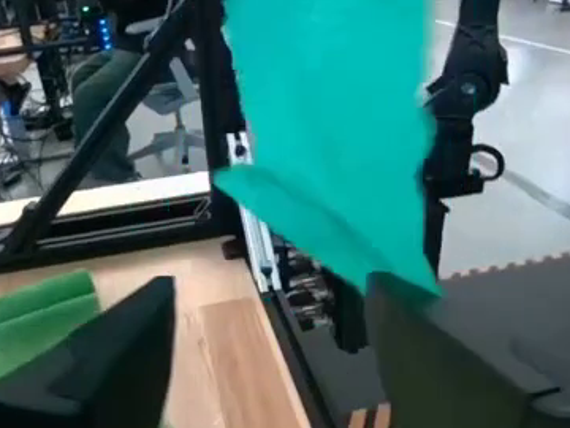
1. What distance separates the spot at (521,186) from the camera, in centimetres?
Around 228.1 cm
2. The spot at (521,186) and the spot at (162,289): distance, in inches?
Around 95.0 in
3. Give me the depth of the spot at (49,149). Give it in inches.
Around 107.6 in
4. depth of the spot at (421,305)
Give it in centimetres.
Around 9.0 cm
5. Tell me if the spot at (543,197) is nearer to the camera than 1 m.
Nope
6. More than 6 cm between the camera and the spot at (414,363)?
Yep
